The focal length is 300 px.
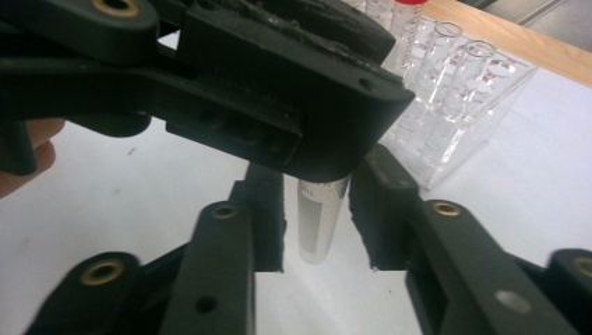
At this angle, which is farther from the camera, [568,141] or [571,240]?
[568,141]

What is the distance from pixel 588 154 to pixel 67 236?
40.5cm

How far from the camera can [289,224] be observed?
0.715 feet

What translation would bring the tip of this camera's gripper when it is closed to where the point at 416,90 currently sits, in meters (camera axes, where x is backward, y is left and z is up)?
(-0.084, -0.070, 0.057)

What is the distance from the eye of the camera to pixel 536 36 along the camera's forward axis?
37.2cm

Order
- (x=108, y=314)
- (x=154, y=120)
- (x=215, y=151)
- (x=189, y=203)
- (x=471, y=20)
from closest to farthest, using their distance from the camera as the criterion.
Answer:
(x=108, y=314), (x=189, y=203), (x=215, y=151), (x=154, y=120), (x=471, y=20)

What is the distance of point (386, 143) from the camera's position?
0.250 m

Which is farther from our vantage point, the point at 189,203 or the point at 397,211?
the point at 189,203

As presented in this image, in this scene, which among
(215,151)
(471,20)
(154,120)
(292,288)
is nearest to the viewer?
(292,288)

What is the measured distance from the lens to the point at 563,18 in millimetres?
1605

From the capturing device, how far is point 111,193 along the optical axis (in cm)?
23.8

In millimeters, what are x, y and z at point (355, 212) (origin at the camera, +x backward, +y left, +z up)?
(-104, -20, -16)

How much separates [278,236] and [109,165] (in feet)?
0.748

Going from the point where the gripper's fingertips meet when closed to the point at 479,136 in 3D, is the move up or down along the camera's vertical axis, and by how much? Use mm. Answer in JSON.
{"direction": "up", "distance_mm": 30}

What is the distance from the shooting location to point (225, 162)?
0.253 m

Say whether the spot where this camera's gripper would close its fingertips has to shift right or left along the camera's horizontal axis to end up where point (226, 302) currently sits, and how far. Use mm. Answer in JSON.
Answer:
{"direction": "left", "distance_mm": 21}

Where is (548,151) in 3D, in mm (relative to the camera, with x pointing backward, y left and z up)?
(-246, -206, 13)

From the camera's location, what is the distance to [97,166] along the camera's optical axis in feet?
0.835

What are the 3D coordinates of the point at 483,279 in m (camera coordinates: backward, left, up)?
(-0.055, -0.034, -0.020)

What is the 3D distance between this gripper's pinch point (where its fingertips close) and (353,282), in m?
0.108

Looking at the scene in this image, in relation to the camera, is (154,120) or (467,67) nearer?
(467,67)

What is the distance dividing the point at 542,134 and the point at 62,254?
38.6 cm

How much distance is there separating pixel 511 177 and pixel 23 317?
349mm

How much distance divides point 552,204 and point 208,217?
9.90 inches

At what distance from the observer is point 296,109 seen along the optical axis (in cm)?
4.6

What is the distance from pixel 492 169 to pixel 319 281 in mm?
163

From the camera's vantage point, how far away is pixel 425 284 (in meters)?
0.074
